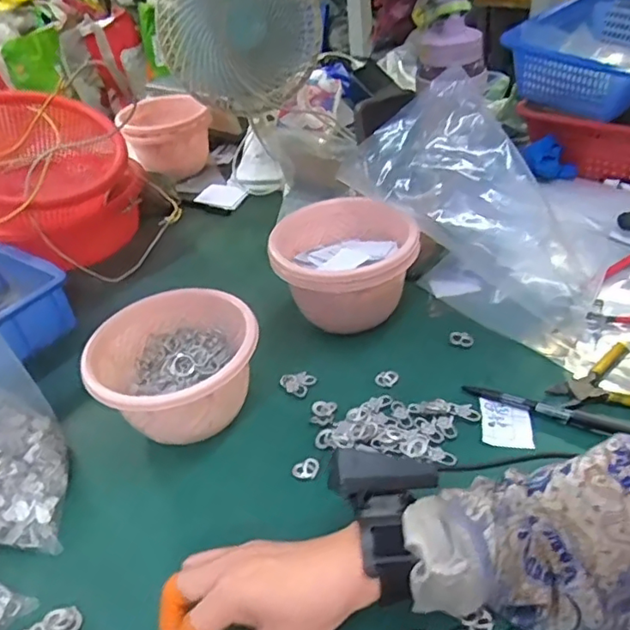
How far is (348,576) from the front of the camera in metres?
0.350

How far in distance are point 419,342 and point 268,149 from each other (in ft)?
1.453

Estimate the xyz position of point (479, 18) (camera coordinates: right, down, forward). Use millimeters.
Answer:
(576, -1039, 2045)

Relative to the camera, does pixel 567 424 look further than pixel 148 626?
Yes

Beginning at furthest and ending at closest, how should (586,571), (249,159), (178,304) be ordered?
(249,159) → (178,304) → (586,571)

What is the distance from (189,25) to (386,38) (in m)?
2.044

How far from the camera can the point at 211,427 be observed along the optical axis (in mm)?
508

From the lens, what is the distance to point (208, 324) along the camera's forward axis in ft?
1.875

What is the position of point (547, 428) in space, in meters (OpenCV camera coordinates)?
(0.196, 0.096, 0.493)

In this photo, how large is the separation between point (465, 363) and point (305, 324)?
0.558 feet

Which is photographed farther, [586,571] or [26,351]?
[26,351]

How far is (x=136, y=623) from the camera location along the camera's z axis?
0.399 metres

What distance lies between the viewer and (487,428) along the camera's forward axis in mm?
502

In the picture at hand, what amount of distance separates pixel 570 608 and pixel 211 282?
19.14 inches

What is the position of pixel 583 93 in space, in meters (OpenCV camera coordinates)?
(0.348, -0.288, 0.758)

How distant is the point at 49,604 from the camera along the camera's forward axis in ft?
1.371

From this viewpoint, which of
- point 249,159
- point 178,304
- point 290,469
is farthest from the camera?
point 249,159

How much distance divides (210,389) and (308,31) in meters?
0.582

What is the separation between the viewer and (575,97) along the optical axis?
2.543 ft

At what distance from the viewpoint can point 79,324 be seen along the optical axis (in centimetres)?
68.4

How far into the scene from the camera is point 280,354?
592 mm

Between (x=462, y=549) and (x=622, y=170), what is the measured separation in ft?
2.119

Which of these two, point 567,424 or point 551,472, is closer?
point 551,472
